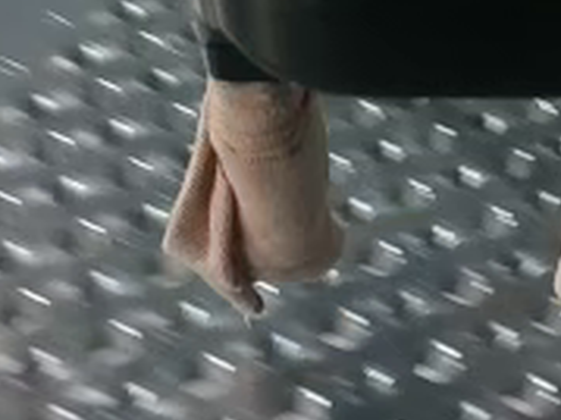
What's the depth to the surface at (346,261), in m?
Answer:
~0.205 m
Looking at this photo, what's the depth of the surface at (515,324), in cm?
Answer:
~19.5 cm
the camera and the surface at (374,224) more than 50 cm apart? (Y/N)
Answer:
N
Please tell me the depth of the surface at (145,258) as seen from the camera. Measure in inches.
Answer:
~8.1 in
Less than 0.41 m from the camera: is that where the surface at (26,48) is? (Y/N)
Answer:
Y
